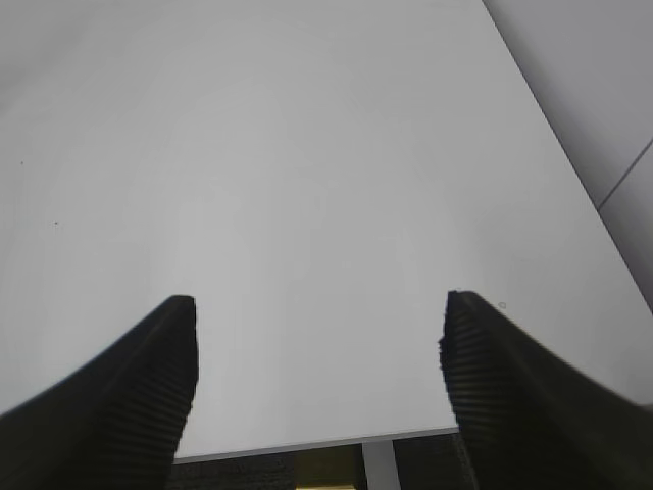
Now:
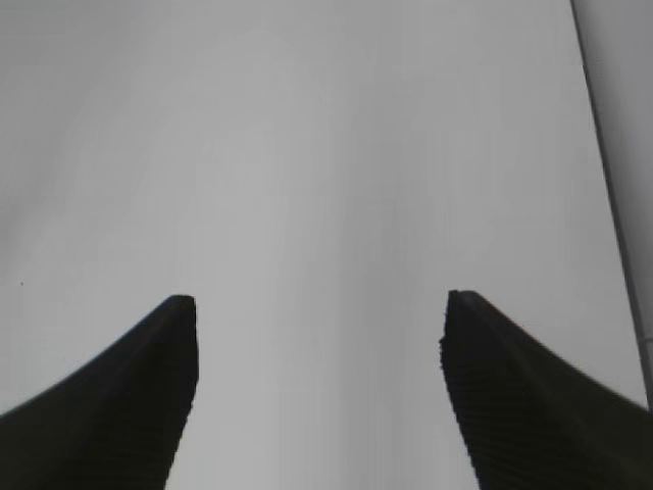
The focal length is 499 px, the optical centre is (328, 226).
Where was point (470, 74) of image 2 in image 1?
[415, 39]
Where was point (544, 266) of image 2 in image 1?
[501, 146]
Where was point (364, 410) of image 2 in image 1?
[360, 252]
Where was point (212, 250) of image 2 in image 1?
[212, 145]
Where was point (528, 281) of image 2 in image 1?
[489, 156]
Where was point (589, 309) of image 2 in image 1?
[546, 171]
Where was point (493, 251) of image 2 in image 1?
[456, 138]
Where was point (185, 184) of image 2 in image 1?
[187, 104]
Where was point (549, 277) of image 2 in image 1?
[507, 152]
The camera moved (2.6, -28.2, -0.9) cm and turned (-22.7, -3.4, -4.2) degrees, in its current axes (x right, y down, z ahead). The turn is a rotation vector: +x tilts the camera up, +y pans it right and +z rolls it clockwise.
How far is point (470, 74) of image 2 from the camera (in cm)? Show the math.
Same point in image 1: (415, 39)
Lens distortion: small
Without the rotation = (415, 39) rotated by (22.7, 3.4, 4.2) degrees = (502, -238)
Shift in y = -238 - 74 = -312 px
Pixels from centre = -238 - 226 = -464 px
Depth = (focal length * move down - pixels from centre * move ahead) / shift = (499 * (-28.2) - (-464) * (-0.9)) / (-312) = (-14071.8 - 417.6) / (-312) = -14489.4 / (-312) = 46.4 cm
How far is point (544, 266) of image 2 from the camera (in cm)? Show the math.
Same point in image 1: (501, 146)
Lens distortion: small
Without the rotation = (501, 146) rotated by (22.7, 3.4, 4.2) degrees = (580, -71)
Shift in y = -71 - 266 = -337 px
Pixels from centre = -71 - 226 = -297 px
Depth = (focal length * move down - pixels from centre * move ahead) / shift = (499 * (-28.2) - (-297) * (-0.9)) / (-337) = (-14071.8 - 267.3) / (-337) = -14339.1 / (-337) = 42.5 cm
